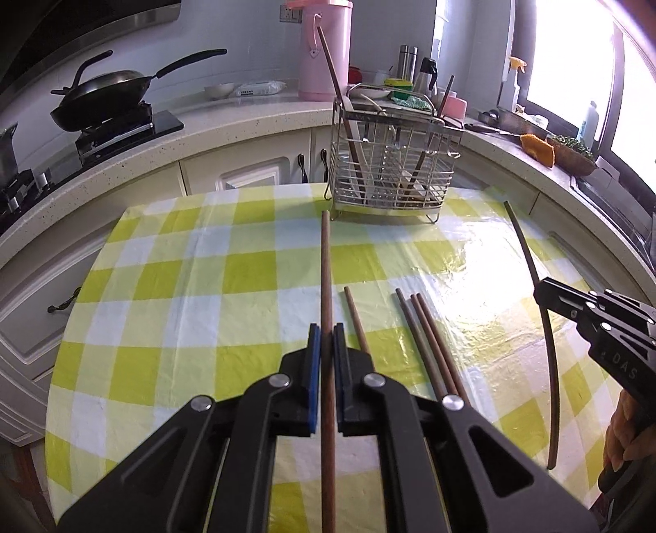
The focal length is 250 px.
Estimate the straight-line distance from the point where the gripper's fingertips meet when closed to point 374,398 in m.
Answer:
0.06

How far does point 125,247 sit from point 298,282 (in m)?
0.26

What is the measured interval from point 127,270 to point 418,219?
40.5 cm

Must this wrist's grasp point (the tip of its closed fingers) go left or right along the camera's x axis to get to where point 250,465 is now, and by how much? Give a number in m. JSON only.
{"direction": "left", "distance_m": 0.018}

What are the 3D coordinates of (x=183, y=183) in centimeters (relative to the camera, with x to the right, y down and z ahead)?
(-27.3, -16.5, 40.9)

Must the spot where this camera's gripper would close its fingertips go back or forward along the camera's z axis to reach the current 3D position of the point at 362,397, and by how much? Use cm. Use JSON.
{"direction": "back", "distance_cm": 5.5}

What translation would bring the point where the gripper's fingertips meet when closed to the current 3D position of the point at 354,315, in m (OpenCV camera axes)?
(0.025, 0.006, 0.093)

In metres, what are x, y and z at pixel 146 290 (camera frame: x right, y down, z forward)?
(-0.200, 0.023, 0.229)

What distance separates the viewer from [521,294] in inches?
10.07

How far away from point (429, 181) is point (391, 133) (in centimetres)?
8.8

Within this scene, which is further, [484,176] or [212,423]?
[484,176]

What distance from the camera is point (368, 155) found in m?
0.28

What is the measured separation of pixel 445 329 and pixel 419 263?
9.0 cm

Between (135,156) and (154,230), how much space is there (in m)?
0.14

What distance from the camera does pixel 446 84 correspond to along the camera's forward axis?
2.381 feet

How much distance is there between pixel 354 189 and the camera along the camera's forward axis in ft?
1.00

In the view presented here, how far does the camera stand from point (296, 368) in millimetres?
89

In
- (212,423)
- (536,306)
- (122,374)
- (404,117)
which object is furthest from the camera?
(536,306)

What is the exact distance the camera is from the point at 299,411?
0.07m

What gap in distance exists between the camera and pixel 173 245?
0.921 ft

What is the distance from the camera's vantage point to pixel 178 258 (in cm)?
26.5

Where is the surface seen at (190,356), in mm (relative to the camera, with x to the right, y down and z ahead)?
(-116, 75, 186)

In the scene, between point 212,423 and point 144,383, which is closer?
point 212,423

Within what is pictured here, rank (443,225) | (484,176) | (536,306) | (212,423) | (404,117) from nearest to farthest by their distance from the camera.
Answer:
(212,423) < (404,117) < (536,306) < (443,225) < (484,176)

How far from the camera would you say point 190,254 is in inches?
10.68

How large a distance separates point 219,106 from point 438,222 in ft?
2.01

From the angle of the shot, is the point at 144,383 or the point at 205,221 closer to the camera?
the point at 144,383
